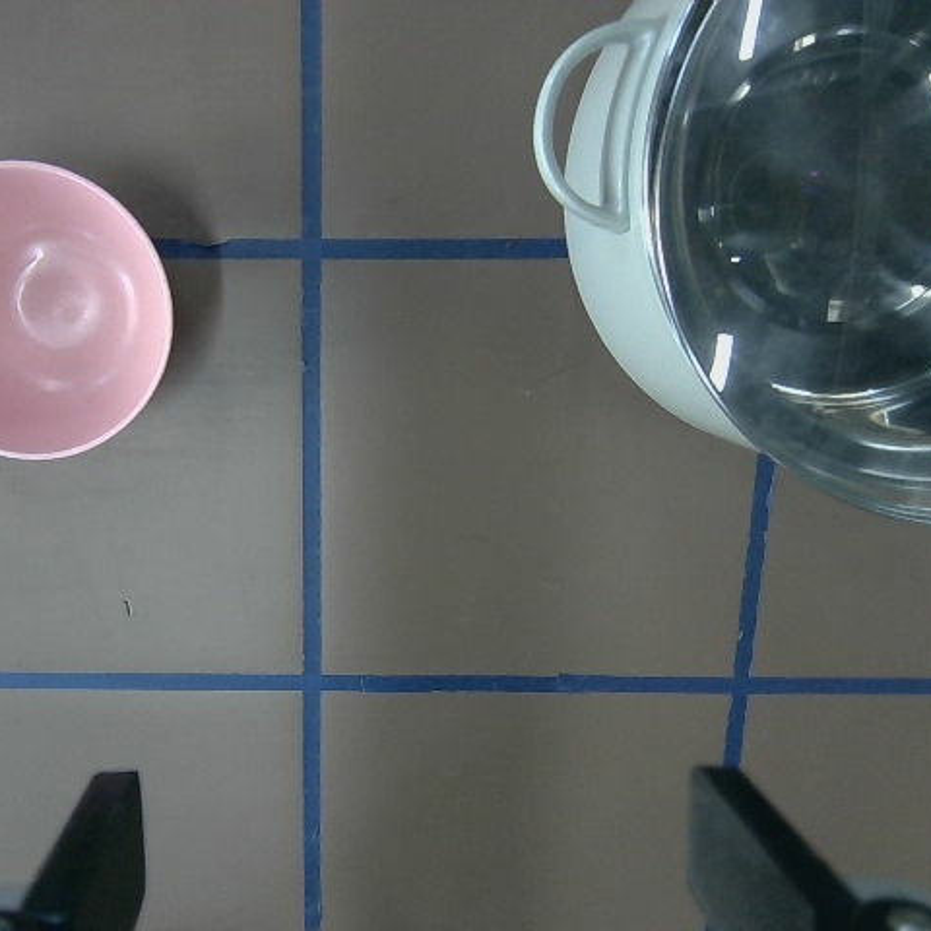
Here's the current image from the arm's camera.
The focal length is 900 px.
**Q: lateral offset of the lid near (803, 183) from the end effector's fingertips. Tell me briefly.**
For the lid near (803, 183): 19.6 centimeters right.

**How far ahead of your fingertips is the lid near (803, 183), counting only the way the gripper faces? Tell me briefly.**
The lid near (803, 183): 25.9 centimeters.

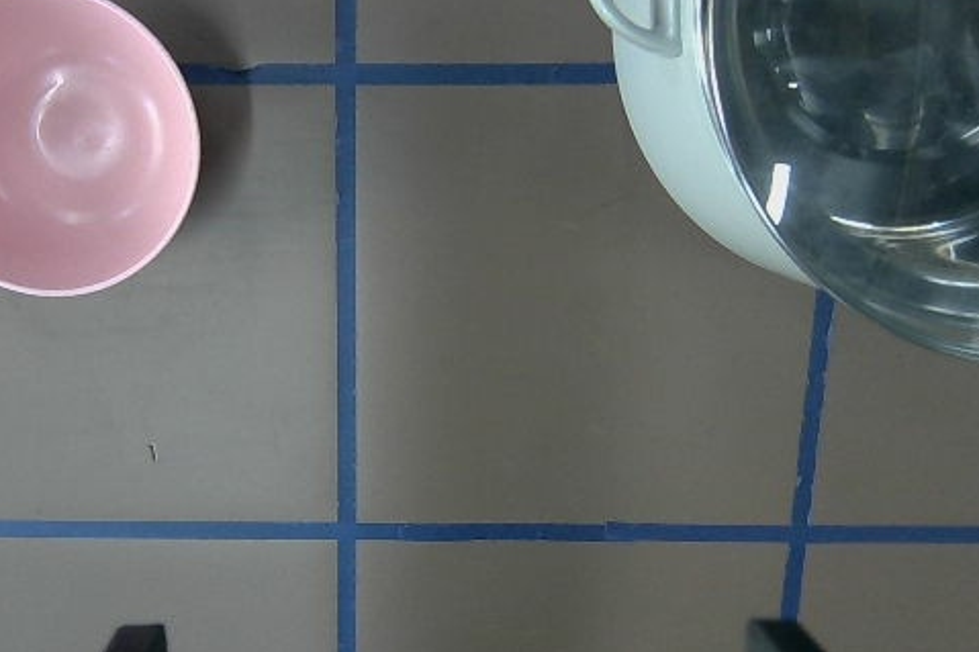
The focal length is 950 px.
**Q: lateral offset of the lid near (865, 31) from the end effector's fingertips. Tell me briefly.**
For the lid near (865, 31): 19.7 centimeters right.

**How far ahead of your fingertips is the lid near (865, 31), counting only the way the gripper faces? Tell me briefly.**
The lid near (865, 31): 26.0 centimeters.

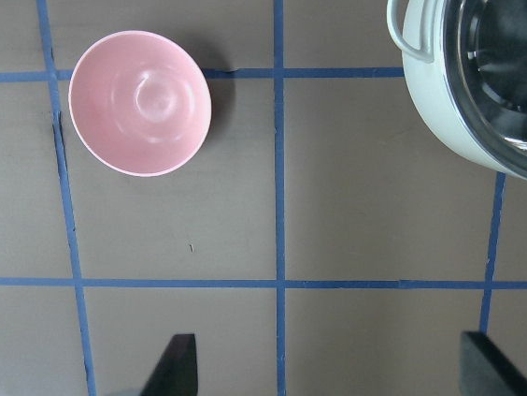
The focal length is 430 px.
**Q: lateral offset of the lid near (517, 17) from the end effector's fingertips. Tell me briefly.**
For the lid near (517, 17): 19.1 centimeters right.

**How far ahead of your fingertips is the lid near (517, 17), counting only the way the gripper faces? Tell me briefly.**
The lid near (517, 17): 24.9 centimeters.

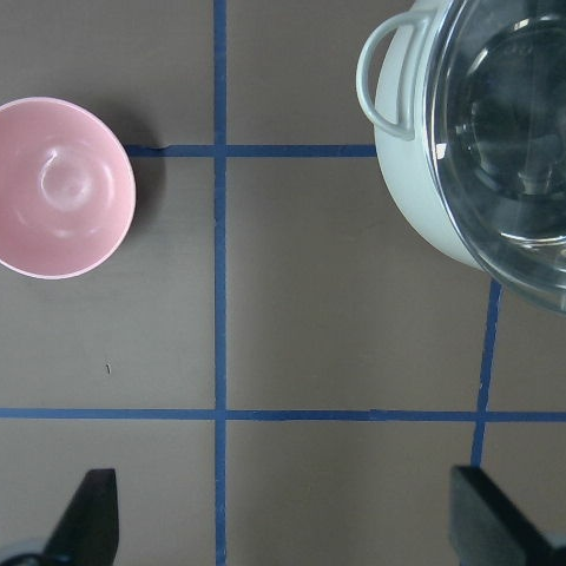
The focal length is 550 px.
**Q: lateral offset of the lid near (519, 94) from the end effector's fingertips. Tell me briefly.**
For the lid near (519, 94): 19.4 centimeters right.

**How far ahead of your fingertips is the lid near (519, 94), counting only the way the gripper faces? Tell me briefly.**
The lid near (519, 94): 25.6 centimeters.

